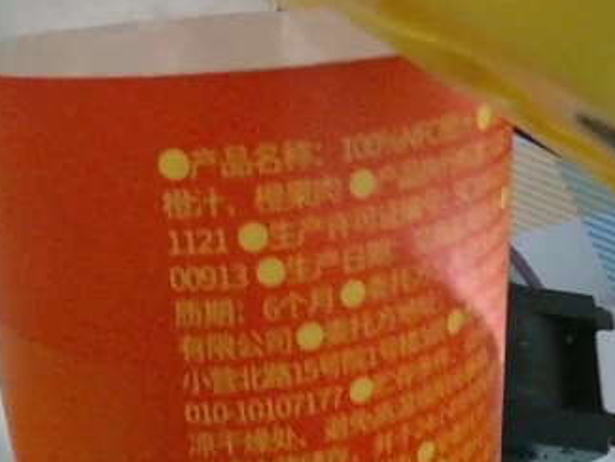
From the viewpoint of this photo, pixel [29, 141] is 2.3 inches away.
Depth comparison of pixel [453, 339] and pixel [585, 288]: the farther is pixel [585, 288].
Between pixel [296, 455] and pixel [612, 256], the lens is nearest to pixel [296, 455].
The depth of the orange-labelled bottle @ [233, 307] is 2.4 inches.
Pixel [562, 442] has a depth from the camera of 11.1 inches.
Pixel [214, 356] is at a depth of 2.4 inches.
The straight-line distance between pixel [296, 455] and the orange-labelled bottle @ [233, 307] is 0.6 inches.
